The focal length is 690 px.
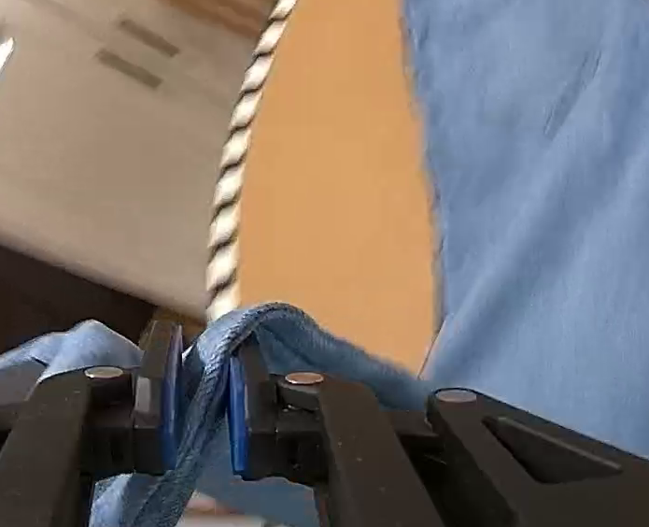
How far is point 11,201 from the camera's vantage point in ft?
3.946

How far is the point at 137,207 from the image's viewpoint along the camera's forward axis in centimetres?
133.6

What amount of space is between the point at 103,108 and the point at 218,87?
237 millimetres

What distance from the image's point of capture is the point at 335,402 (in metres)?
0.093

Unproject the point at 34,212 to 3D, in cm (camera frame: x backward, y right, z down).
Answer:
(-123.4, -55.2, -9.1)

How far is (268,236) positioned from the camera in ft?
1.884

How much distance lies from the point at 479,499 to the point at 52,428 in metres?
0.051

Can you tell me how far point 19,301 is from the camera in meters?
1.810

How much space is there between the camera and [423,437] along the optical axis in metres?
0.088

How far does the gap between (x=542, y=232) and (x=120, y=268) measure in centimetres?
111.7

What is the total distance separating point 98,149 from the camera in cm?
124.9

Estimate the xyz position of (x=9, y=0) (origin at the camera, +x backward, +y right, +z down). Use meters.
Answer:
(-1.051, -0.543, -0.457)

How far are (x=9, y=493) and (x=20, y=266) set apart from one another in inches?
74.00

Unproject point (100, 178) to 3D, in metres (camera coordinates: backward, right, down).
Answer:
(-1.273, -0.430, -0.160)

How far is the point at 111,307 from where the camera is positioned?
1.920 meters

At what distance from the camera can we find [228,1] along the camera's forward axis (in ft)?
3.938

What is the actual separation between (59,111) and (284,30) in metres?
0.696

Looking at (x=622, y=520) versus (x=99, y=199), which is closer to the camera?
(x=622, y=520)

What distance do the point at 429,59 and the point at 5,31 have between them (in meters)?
0.891
